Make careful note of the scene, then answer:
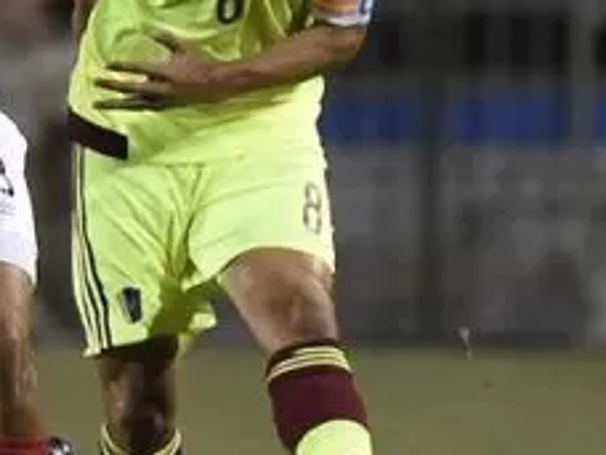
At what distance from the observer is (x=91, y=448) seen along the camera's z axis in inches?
1010

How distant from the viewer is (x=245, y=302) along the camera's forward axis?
14113mm

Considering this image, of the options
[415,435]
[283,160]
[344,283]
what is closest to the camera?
[283,160]

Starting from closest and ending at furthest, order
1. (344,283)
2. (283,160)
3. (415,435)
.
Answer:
1. (283,160)
2. (415,435)
3. (344,283)

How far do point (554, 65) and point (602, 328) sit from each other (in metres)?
1.41

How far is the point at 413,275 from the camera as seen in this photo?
3637 centimetres

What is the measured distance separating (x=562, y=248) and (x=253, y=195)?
22154 millimetres

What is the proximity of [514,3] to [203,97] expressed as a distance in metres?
22.7

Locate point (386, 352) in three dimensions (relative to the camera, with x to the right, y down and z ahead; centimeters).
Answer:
(40, 60, 3506)

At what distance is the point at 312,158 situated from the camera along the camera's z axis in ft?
48.3

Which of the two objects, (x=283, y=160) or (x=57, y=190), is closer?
(x=283, y=160)

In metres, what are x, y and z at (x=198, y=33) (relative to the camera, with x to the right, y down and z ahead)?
(-0.21, -0.39, 14.65)

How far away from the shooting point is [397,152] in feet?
121

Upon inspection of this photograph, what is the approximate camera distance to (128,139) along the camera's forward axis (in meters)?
14.9

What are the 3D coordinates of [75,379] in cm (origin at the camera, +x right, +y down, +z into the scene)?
(-98, 65, 3165)

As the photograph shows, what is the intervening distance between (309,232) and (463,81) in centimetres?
2272

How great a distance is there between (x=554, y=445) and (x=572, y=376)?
20.4ft

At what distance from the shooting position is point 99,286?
48.3ft

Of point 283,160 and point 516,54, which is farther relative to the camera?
point 516,54

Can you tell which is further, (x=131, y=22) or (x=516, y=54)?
(x=516, y=54)

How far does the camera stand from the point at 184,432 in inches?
1074

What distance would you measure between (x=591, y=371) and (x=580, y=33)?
13.1 feet

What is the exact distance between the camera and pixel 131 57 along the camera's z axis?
14.7 meters
